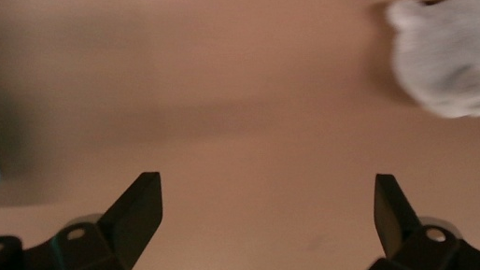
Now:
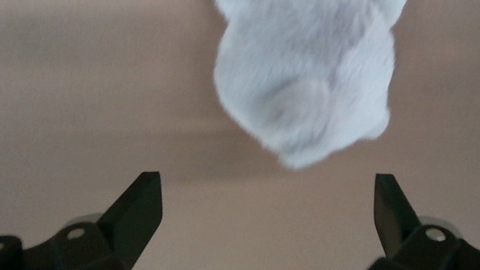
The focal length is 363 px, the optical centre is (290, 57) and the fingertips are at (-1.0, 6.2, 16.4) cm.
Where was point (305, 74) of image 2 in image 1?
[472, 63]
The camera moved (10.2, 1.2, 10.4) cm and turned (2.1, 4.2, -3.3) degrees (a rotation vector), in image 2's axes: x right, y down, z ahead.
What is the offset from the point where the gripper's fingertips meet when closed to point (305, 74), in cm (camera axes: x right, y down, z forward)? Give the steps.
Same point in image 1: (472, 63)
Lens distortion: small
With the camera's turn undone = (472, 63) rotated by (-2.1, -4.2, 3.3) degrees = (439, 85)
Parallax in x = 439 - 305 = 134 px
Pixels from centre = 439 - 290 = 149 px
Depth = (focal length · move right - pixels from centre · move ahead) / parallax = (363 · 10.2 - 149 · 10.4) / 134 = (3702.6 - 1549.6) / 134 = 2153 / 134 = 16.1 cm
Right of the camera = (x - centre x) · depth / focal length = (305 - 290) · 16.1 / 363 = 0.7 cm
Down from the camera = (y - centre y) · depth / focal length = (74 - 57) · 16.1 / 363 = 0.8 cm
From the fingertips = (right, down, depth) - fingertips = (0.7, 0.8, 16.1) - (-1.0, 6.2, 16.4) = (1.7, -5.4, -0.3) cm
Is that point where the fingertips would close? no
